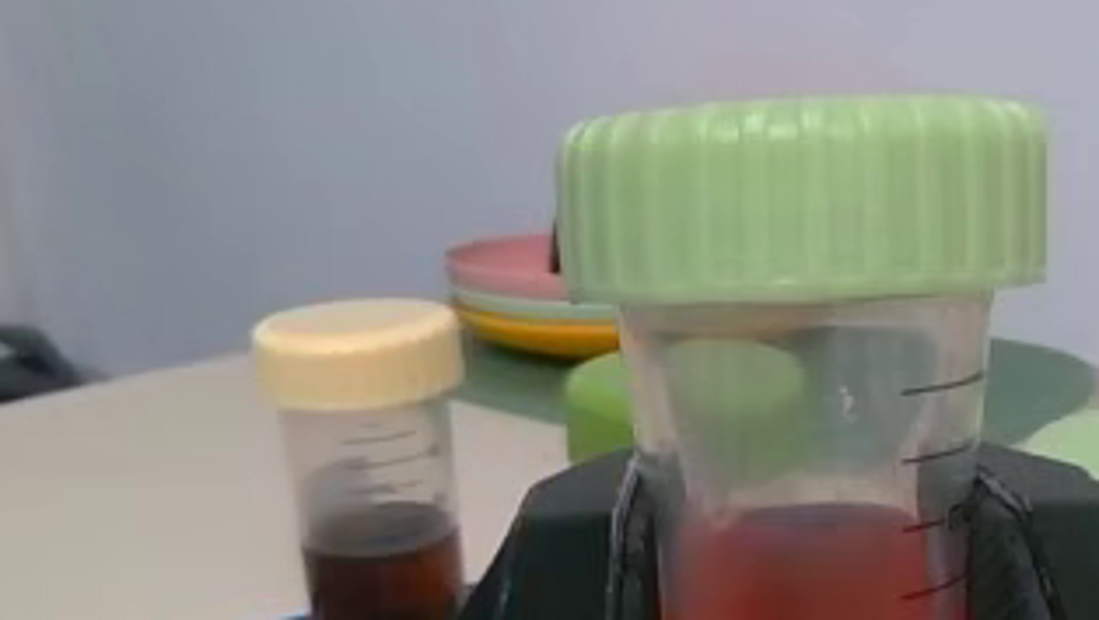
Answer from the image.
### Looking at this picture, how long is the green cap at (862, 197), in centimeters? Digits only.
3.0

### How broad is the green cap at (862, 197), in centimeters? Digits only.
1.2

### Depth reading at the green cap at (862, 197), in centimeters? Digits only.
7.9

